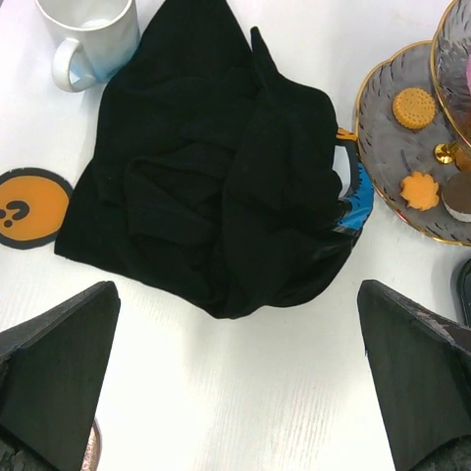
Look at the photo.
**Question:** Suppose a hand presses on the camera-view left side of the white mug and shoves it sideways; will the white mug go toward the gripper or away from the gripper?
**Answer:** Toward the gripper.

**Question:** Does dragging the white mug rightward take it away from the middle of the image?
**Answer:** No.

